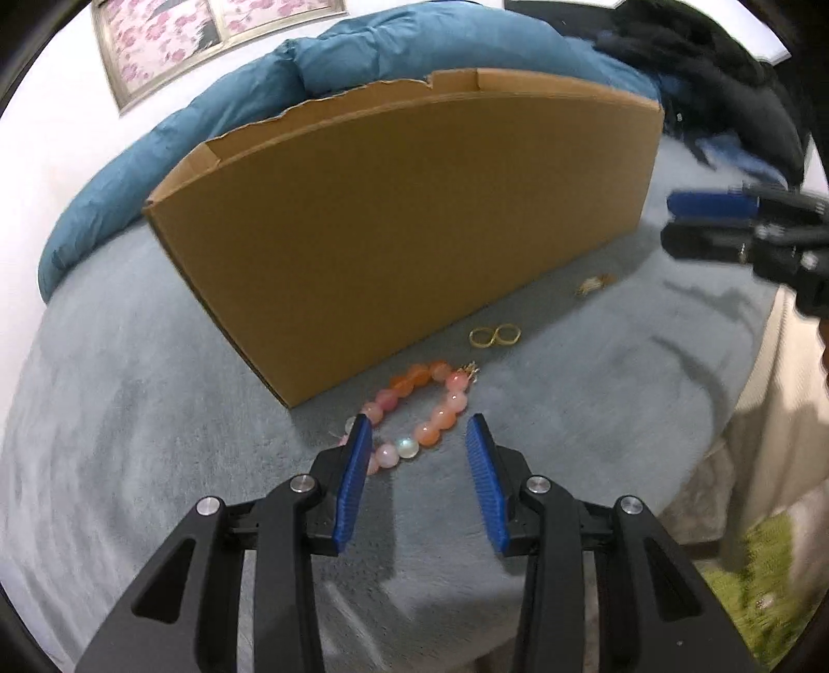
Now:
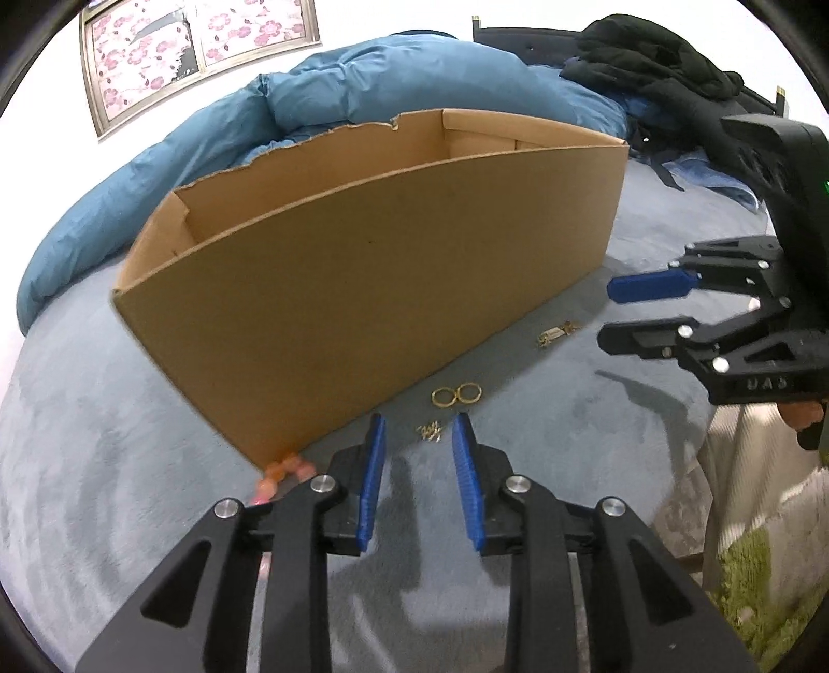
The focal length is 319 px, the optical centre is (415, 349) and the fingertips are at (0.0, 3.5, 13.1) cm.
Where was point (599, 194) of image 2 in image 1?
[635, 153]
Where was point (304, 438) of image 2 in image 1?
[335, 376]
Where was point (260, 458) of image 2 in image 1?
[288, 395]
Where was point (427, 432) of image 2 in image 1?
[464, 372]
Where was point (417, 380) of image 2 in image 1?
[454, 320]
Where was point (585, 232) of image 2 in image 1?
[620, 191]
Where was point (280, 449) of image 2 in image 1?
[310, 386]
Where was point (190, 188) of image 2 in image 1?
[221, 138]
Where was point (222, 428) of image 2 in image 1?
[251, 360]
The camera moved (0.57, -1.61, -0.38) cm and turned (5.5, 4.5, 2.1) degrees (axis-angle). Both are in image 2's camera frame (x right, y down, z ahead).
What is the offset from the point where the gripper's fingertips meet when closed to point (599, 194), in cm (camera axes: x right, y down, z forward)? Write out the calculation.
In image 1: (635, 153)
Lens distortion: too large to triangulate
Estimated depth ≈ 16.5 cm
Right of the camera ≈ 12.1 cm
Down from the camera ≈ -10.1 cm
From the fingertips = (right, down, depth) − fingertips = (12.1, -10.1, 16.5) − (0.0, 3.5, 13.1) = (12.1, -13.6, 3.4) cm
Between the fingers? no
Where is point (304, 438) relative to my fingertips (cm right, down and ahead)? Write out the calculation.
In image 1: (335, 376)
Lens distortion: too large to triangulate
Estimated depth ≈ 14.4 cm
Right of the camera ≈ -5.4 cm
Down from the camera ≈ 4.3 cm
From the fingertips = (right, down, depth) − fingertips = (-5.4, 4.3, 14.4) − (0.0, 3.5, 13.1) = (-5.4, 0.8, 1.3) cm
Between the fingers? no
